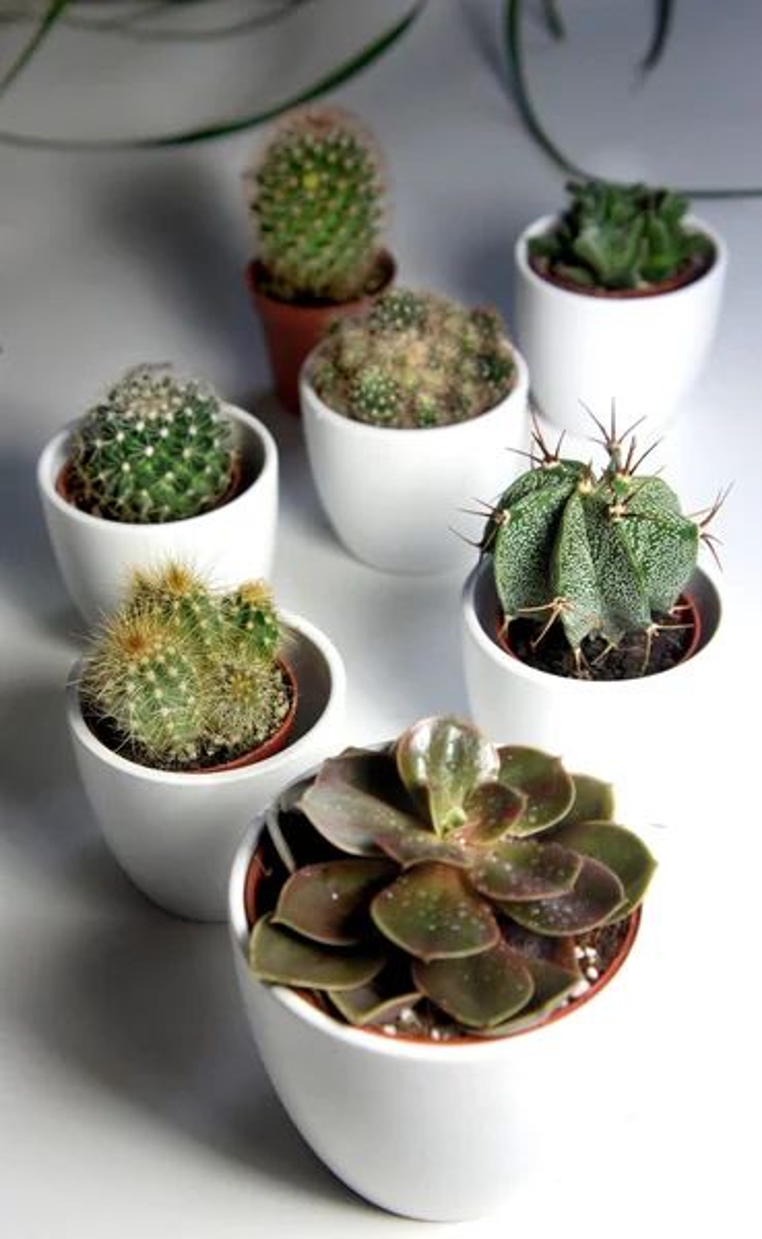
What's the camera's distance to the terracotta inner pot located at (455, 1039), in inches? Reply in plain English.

The camera is separated from the terracotta inner pot located at (455, 1039) by 19.9 in.

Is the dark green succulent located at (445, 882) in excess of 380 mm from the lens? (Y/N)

Y.

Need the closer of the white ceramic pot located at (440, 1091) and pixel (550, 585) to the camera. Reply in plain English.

Comparing the white ceramic pot located at (440, 1091) with pixel (550, 585), the nearer to the camera is the white ceramic pot located at (440, 1091).

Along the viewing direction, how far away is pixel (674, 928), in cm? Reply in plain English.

Seen from the camera, pixel (674, 928) lies at a depth of 53.4 cm.

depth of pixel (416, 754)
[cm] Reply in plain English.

Pixel (416, 754) sits 53.6 cm from the camera.

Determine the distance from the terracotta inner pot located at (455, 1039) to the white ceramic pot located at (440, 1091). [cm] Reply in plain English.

Straight-line distance, the terracotta inner pot located at (455, 1039) to the white ceramic pot located at (440, 1091): 1.2 cm.

